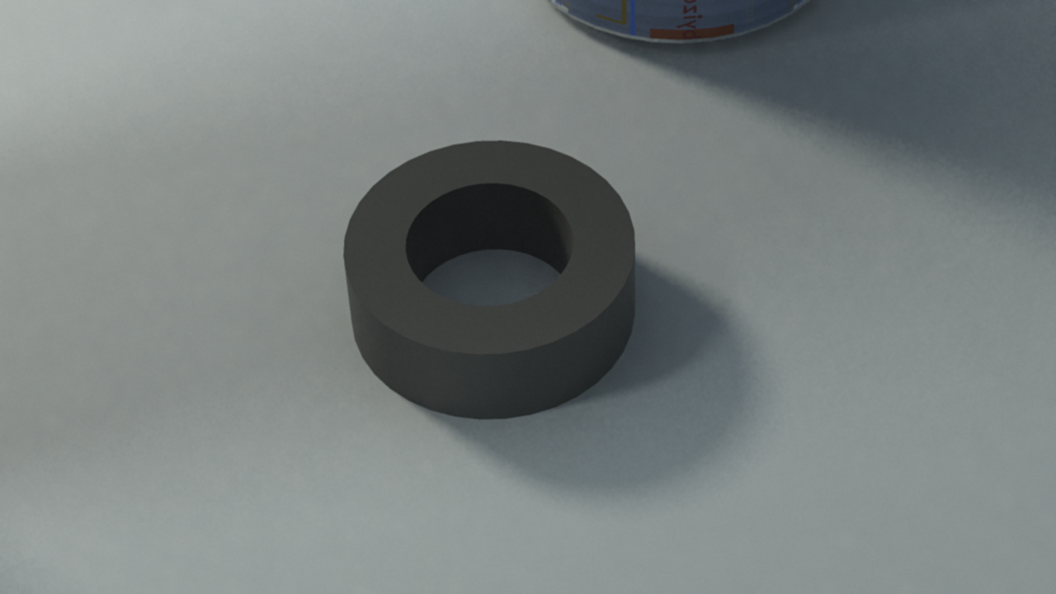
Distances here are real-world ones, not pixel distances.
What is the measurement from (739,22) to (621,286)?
90 mm

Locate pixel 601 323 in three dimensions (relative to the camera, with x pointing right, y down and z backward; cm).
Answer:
(1.4, 0.5, -45.3)

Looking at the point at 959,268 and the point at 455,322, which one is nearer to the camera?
the point at 455,322

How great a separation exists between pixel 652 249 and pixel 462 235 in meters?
0.038

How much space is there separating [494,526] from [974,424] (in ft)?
0.303

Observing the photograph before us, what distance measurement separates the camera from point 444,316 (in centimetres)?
45.2

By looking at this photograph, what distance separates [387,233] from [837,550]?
105 mm

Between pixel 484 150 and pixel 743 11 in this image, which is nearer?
pixel 484 150

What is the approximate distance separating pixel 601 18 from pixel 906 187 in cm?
7.6

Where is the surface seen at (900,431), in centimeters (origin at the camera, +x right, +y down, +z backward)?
(7.0, 2.5, -45.5)

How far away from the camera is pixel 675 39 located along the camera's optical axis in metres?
0.521

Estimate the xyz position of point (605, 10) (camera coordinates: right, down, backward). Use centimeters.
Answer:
(1.6, -6.1, -52.0)

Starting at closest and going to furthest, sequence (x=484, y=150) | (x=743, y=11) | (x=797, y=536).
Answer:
(x=797, y=536)
(x=484, y=150)
(x=743, y=11)

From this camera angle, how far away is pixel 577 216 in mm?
468

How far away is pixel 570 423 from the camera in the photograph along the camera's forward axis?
45.8 cm

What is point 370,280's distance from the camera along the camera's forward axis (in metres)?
0.458

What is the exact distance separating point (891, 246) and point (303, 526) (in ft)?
0.432

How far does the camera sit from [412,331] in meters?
0.449

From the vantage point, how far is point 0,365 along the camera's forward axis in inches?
18.58

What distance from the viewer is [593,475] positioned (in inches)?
17.71

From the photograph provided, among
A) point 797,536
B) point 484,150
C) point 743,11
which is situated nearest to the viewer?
point 797,536

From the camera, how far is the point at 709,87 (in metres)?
0.518
